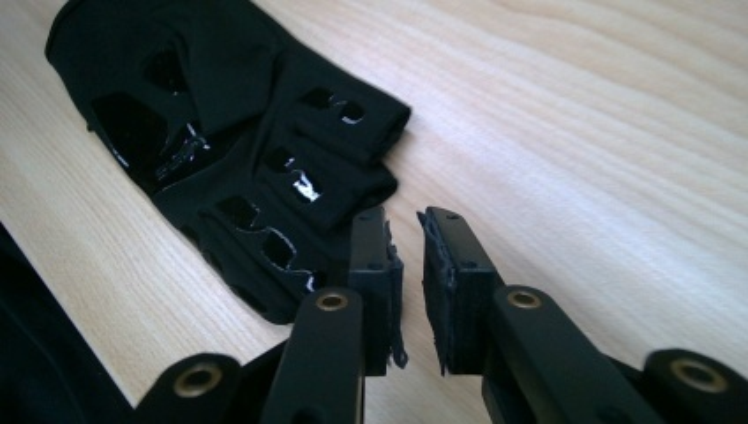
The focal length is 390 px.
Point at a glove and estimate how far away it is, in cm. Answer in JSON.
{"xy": [251, 136], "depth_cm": 15.7}
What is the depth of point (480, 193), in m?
0.146
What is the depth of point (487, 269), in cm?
7.3
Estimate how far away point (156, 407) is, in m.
0.050
